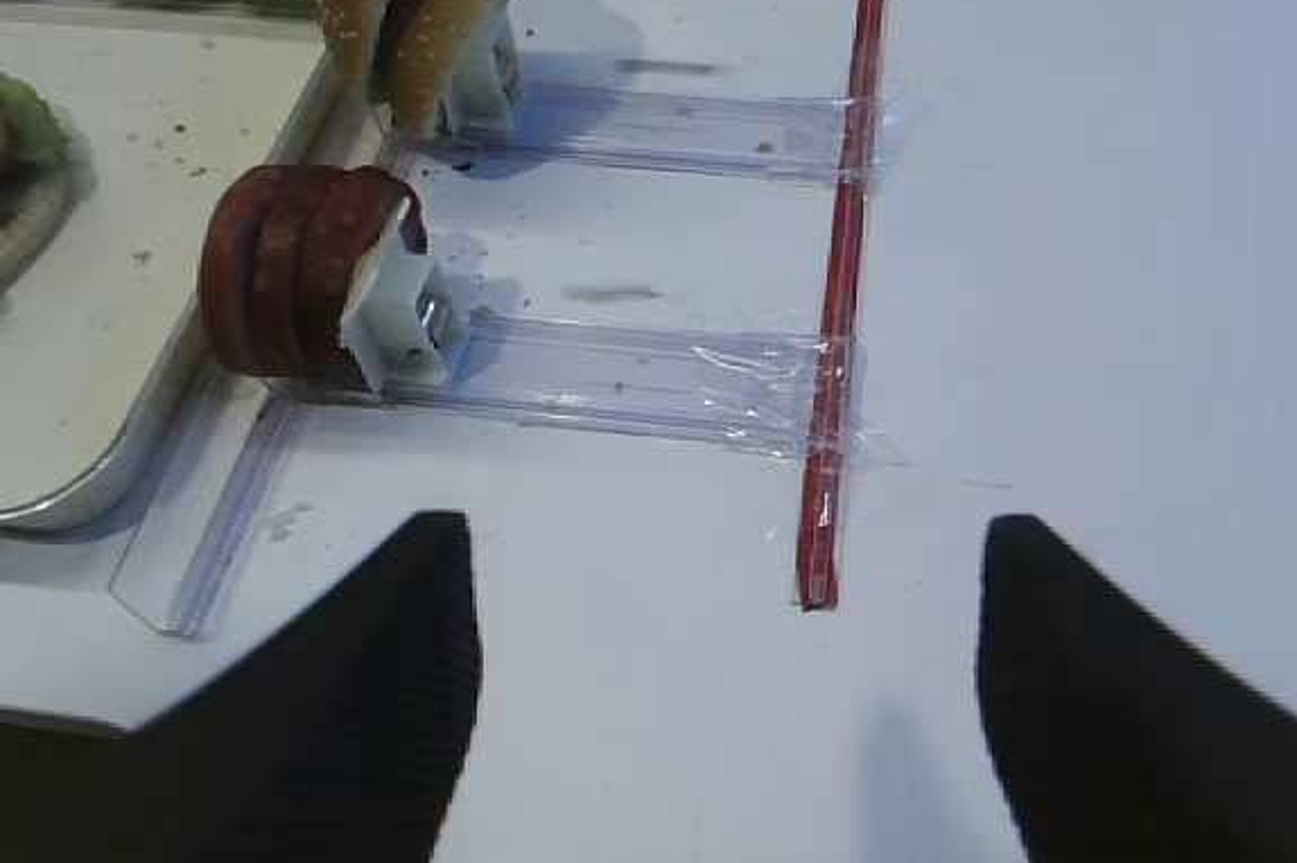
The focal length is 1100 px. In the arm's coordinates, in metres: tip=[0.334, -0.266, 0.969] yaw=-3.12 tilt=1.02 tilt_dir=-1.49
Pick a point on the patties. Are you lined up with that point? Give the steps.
Patties: at (283, 269)
Where the gripper would land, going straight down: below the image
Error right in the image: about -0.129 m
Error up in the image: about 0.139 m
Image right, in the arm's axes = (cos(yaw), sin(yaw)) = (cos(-3.12), sin(-3.12)) = (-1.000, -0.022)
Image up, in the arm's axes = (-sin(yaw), cos(yaw)) = (0.022, -1.000)
Move = error right * image right + error up * image up = -0.129 * (-1.000, -0.022) + 0.139 * (0.022, -1.000) = (0.132, -0.136) m
New position = tip + move = (0.334, -0.266) + (0.132, -0.136) = (0.466, -0.402) m
Length of the move = sqrt(0.132^2 + (-0.136)^2) = 0.190 m
Lined up (within 0.02 m)? 0.190 >= 0.02, so no
